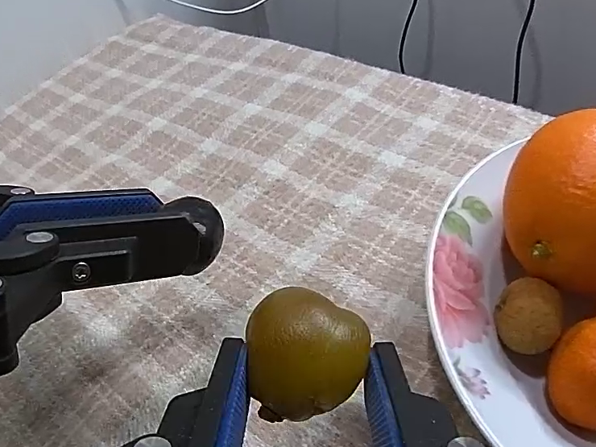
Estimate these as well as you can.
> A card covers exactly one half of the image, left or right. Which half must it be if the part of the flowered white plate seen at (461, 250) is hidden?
Right
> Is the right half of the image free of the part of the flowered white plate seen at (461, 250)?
No
